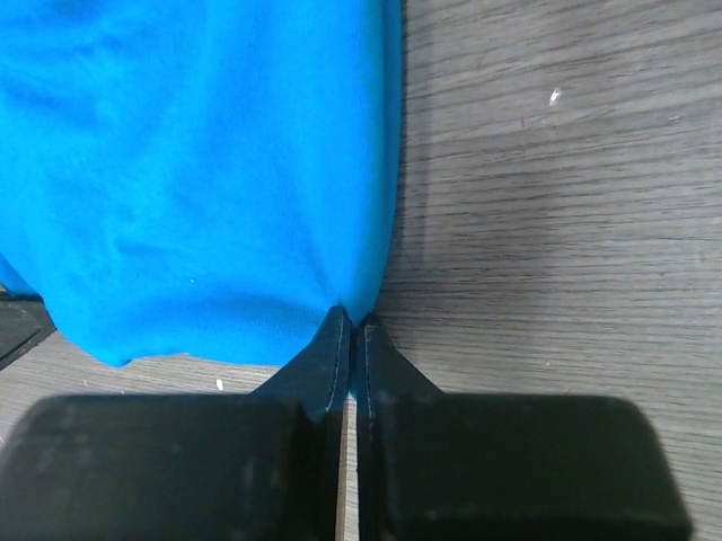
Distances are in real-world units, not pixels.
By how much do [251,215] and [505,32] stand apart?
9.5 centimetres

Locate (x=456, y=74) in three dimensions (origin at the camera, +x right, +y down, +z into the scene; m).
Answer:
(0.024, -0.051, 0.114)

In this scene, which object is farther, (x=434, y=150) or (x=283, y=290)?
(x=283, y=290)

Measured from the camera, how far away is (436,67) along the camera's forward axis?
0.380ft

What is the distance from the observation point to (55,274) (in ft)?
0.69

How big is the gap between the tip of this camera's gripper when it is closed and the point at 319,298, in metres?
0.01

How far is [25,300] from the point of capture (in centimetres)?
21.3

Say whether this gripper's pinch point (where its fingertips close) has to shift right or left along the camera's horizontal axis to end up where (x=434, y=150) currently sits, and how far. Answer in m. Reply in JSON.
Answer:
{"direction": "right", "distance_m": 0.023}

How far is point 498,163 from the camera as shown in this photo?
117mm

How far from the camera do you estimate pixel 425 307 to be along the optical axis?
14.0cm

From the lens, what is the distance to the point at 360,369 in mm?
93

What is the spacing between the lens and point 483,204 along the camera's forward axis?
0.399ft

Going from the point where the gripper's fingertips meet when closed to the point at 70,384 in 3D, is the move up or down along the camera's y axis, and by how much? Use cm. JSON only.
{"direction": "down", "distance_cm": 5.2}

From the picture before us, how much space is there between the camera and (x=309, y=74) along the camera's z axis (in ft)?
0.41

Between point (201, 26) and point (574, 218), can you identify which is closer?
point (574, 218)

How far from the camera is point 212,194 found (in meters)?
0.15

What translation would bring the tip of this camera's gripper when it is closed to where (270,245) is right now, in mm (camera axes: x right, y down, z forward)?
(-29, -27, 2)

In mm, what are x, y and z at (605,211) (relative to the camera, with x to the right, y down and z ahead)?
(60, -15, 109)

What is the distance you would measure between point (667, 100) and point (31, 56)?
0.21m

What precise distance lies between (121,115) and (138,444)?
164 millimetres

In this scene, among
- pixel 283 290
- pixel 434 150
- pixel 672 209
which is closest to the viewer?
pixel 672 209

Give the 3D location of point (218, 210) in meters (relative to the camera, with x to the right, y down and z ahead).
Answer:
(-0.051, -0.021, 0.156)

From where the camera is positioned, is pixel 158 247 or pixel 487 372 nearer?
pixel 487 372

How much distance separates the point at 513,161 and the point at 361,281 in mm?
56

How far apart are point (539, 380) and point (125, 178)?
16.6 centimetres

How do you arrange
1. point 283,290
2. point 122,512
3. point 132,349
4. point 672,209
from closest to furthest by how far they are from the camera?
point 122,512
point 672,209
point 283,290
point 132,349

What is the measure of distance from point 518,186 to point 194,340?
13.9 cm
